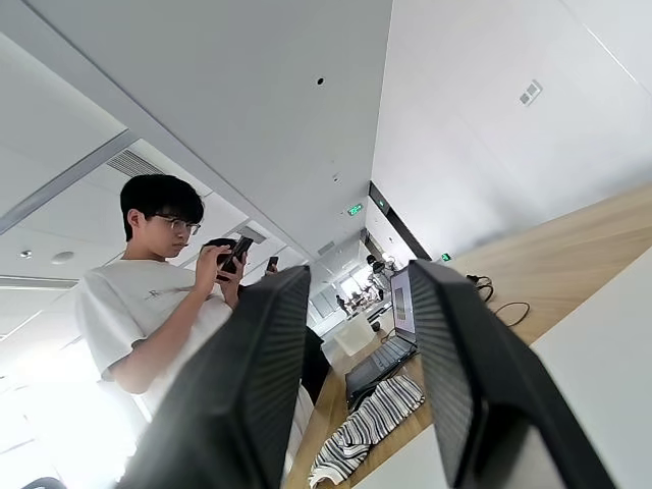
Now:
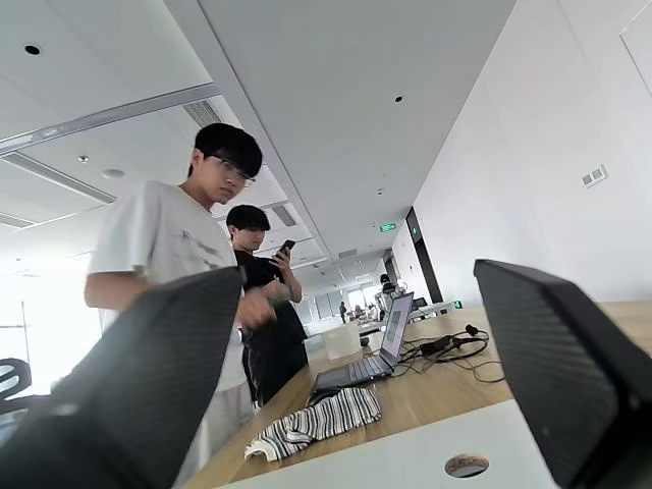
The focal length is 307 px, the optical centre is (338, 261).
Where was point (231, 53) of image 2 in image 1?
[137, 93]
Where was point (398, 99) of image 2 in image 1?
[320, 81]
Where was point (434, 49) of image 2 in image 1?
[337, 21]
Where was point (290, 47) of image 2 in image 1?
[195, 66]
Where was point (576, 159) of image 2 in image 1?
[507, 82]
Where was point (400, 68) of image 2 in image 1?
[311, 51]
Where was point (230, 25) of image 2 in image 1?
[125, 65]
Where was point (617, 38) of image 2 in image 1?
out of view
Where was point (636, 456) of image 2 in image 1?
on the gripper
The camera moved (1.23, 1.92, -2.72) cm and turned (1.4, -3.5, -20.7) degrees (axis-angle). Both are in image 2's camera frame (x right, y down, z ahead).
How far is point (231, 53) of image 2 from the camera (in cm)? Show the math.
In image 1: (137, 93)
Lens distortion: small
Corrected for the turn = (137, 93) rotated by (-1.4, 3.5, 20.7) degrees = (232, 53)
Disparity in x = 232 - 231 = 1 px, too small to triangulate
Depth by eye: about 127.6 cm
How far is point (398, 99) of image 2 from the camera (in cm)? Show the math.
In image 1: (320, 81)
Lens distortion: small
Corrected for the turn = (320, 81) rotated by (-1.4, 3.5, 20.7) degrees = (401, 99)
Disparity in x = 401 - 398 = 3 px, too small to triangulate
Depth by eye: about 184.2 cm
